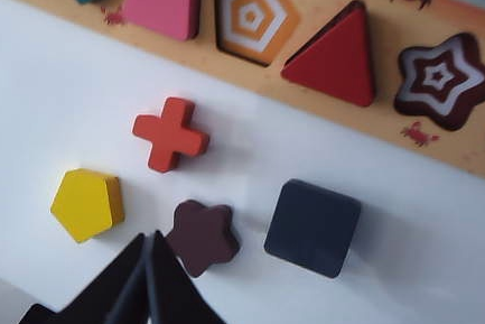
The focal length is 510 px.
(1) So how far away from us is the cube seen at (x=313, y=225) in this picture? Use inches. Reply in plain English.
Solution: In this image, the depth of the cube seen at (x=313, y=225) is roughly 8 in.
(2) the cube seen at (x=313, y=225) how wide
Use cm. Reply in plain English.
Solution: A grasp on the cube seen at (x=313, y=225) requires a jaw opening of about 3 cm.
